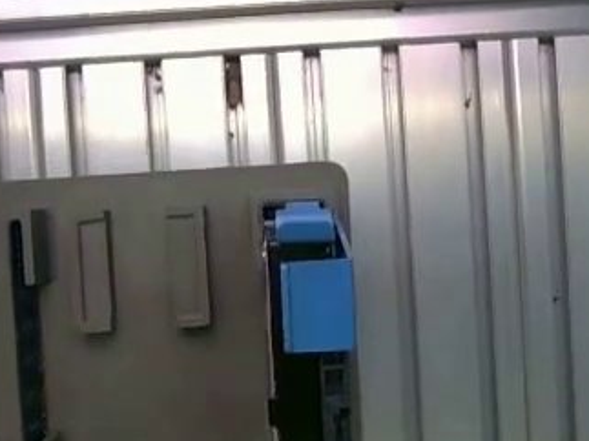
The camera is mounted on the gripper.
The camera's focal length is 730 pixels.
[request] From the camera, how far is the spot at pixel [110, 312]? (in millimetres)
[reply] The camera is 348 millimetres from the spot at pixel [110, 312].
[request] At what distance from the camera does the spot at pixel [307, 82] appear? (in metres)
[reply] Around 0.368 metres.
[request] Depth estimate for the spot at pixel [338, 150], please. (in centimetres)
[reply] Close to 36.6 centimetres.
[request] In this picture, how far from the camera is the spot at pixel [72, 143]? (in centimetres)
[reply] Looks like 36.4 centimetres.
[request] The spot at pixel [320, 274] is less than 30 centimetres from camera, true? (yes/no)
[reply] Yes.
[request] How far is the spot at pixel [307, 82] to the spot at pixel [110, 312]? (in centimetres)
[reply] Around 15.0 centimetres, point to point.
